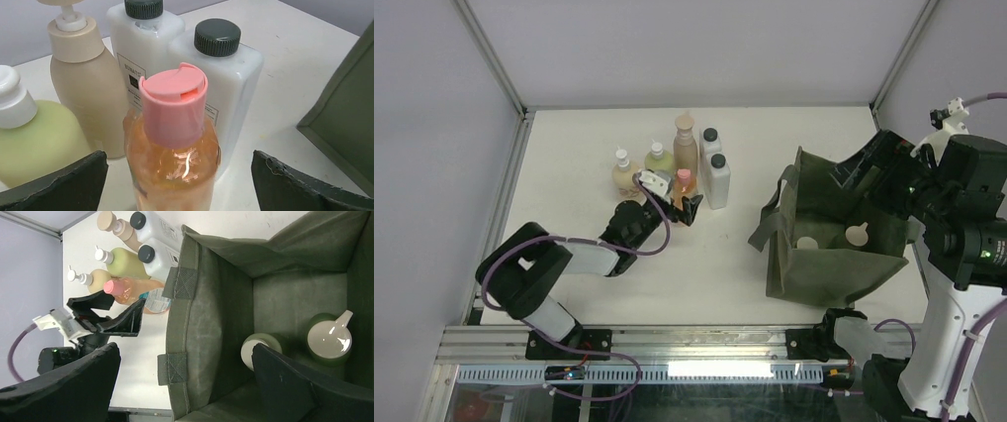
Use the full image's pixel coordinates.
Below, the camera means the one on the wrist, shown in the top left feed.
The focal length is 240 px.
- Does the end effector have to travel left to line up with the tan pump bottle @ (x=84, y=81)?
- Yes.
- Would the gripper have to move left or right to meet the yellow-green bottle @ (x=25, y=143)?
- Left.
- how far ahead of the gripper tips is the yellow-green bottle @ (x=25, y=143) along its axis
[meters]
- 0.021 m.
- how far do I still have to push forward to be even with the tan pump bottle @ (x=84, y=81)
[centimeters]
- 9.3 cm.
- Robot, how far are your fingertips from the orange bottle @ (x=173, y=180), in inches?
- 1.3 in.
